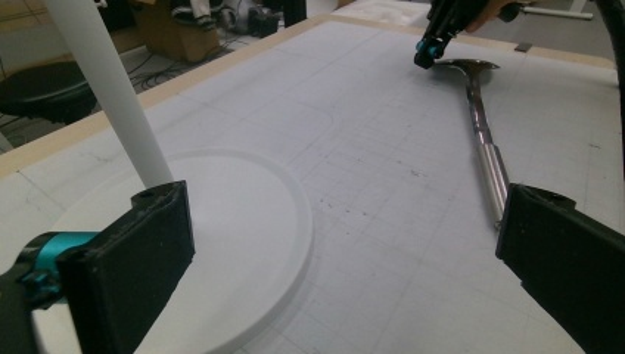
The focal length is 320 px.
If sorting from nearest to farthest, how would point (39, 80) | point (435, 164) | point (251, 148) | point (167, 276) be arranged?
point (167, 276) → point (435, 164) → point (251, 148) → point (39, 80)

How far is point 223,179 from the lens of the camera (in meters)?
0.296

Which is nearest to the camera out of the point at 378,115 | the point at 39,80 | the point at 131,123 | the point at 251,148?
the point at 131,123

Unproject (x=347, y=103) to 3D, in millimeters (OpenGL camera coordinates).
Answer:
(45, 95, -415)

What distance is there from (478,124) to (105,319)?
0.387 meters

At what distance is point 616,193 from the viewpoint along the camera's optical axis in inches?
11.05

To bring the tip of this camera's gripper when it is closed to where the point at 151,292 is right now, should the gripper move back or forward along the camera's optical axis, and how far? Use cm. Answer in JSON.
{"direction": "back", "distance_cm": 4.4}

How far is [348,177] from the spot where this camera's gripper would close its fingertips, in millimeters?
195

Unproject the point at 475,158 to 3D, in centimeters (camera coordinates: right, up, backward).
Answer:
(16.5, 1.9, -32.4)

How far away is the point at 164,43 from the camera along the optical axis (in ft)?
6.924

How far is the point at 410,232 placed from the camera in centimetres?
25.5

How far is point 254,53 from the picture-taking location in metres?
0.561

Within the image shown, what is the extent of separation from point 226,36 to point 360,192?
2.366 metres

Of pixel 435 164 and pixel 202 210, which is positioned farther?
pixel 435 164

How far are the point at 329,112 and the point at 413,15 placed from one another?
2.066m

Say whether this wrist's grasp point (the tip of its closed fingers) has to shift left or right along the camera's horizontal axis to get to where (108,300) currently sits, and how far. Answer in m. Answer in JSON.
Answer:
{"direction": "left", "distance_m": 0.046}

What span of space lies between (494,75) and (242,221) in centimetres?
42.8

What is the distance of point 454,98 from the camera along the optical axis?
1.374ft

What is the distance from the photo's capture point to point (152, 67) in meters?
2.067

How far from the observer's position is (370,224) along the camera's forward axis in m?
0.263

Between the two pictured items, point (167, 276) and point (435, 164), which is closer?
point (167, 276)

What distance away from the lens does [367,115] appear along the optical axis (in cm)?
39.0

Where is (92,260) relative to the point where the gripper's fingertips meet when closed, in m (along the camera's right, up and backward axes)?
(-0.047, -0.007, 0.060)

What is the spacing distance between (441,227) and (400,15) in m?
2.204

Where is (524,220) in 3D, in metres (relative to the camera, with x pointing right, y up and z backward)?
(0.056, -0.011, -0.084)

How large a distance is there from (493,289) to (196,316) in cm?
19.6
